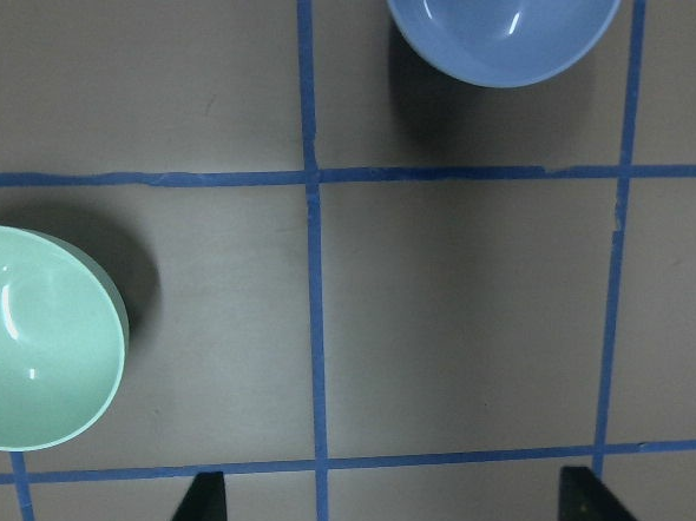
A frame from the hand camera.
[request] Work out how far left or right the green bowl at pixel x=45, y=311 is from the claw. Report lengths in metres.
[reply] 0.235 metres to the left
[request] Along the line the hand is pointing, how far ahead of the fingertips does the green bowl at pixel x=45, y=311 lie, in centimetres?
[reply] 24.2 centimetres
